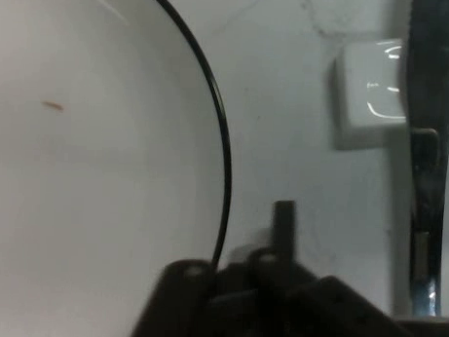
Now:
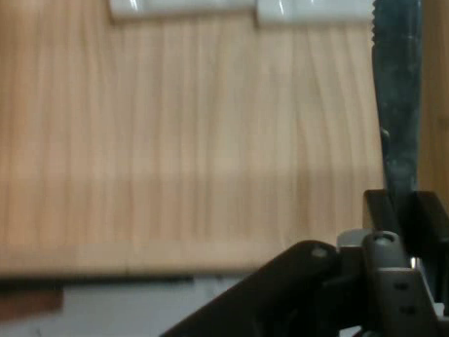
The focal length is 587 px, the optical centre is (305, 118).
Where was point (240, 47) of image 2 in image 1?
out of view
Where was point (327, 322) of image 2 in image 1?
moved
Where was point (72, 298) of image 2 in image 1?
out of view
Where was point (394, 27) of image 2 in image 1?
moved
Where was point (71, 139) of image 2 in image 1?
out of view
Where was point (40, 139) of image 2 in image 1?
out of view
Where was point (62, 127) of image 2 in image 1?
out of view
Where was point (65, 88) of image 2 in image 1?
out of view
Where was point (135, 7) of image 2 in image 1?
out of view
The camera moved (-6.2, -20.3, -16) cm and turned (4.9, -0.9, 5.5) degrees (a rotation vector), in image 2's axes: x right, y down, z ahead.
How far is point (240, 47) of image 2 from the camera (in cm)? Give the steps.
Match in image 1: out of view, so can't triangulate
Depth ≈ 43.9 cm
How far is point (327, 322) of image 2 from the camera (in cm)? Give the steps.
Match in image 1: it moved, so can't triangulate
Depth ≈ 13.1 cm
